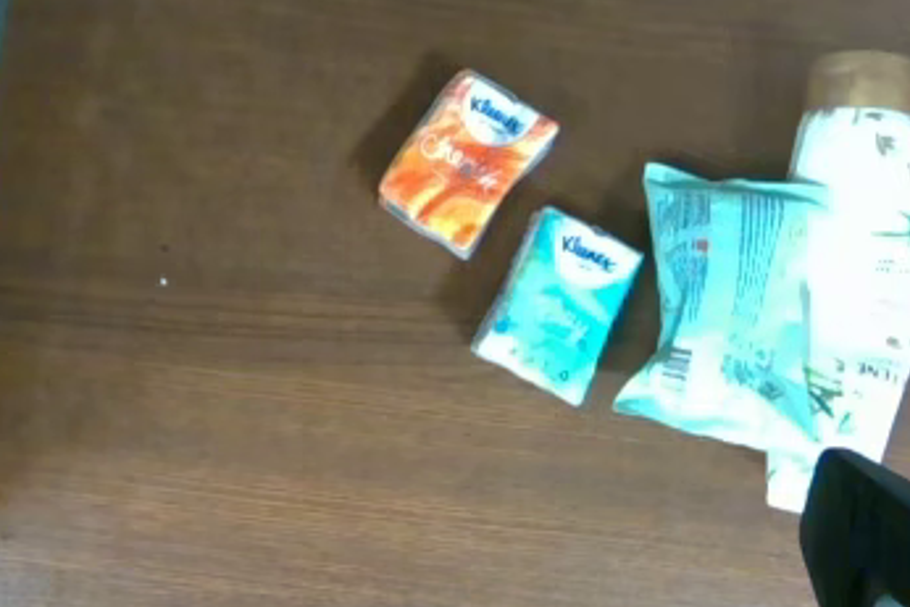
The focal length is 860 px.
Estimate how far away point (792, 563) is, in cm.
38.9
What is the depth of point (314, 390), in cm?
39.7
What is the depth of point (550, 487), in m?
0.39
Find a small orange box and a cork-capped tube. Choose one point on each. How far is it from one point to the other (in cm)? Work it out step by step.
Small orange box: at (477, 145), depth ≈ 39.6 cm
Cork-capped tube: at (856, 80), depth ≈ 38.9 cm
Difference in the image plane ≈ 17.6 cm
Depth difference = 39.6 - 38.9 = 0.7 cm
Distance = √(difference in the image plane² + depth difference²) = √(17.6² + 0.7²) = 17.6 cm
